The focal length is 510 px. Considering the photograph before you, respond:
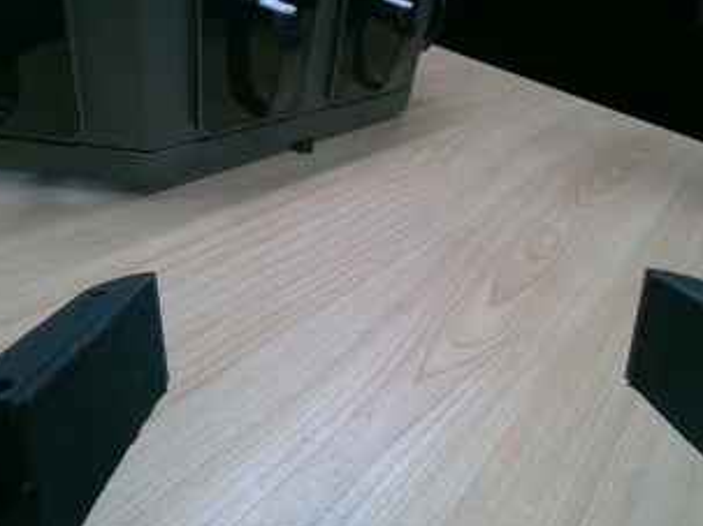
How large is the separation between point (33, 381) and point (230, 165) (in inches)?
11.82

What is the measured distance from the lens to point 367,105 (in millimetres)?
401

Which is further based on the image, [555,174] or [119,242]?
[555,174]

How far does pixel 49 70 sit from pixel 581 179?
0.385 m

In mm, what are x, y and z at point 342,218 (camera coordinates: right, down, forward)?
(-6, -28, 320)

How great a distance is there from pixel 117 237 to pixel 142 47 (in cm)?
9.9

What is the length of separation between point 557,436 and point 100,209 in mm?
264

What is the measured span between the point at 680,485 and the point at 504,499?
0.079 metres

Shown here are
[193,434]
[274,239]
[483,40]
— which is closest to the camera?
[193,434]

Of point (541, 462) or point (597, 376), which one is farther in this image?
point (597, 376)

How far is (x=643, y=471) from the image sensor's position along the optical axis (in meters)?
0.206

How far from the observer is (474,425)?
21.0 centimetres

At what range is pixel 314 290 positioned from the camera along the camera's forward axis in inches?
10.35

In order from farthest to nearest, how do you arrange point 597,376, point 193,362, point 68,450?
point 597,376 > point 193,362 > point 68,450

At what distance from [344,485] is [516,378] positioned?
0.101m

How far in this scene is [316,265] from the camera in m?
0.280

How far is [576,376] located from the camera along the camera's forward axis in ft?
0.800

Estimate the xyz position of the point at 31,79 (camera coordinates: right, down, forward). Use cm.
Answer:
(-15.7, -9.0, 24.2)

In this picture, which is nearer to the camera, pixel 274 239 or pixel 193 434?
pixel 193 434

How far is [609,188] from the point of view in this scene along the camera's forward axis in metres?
0.415

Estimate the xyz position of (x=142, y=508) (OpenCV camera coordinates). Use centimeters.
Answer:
(-6.6, 7.8, 15.8)

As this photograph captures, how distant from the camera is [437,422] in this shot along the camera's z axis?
0.207m

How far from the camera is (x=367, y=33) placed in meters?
0.342
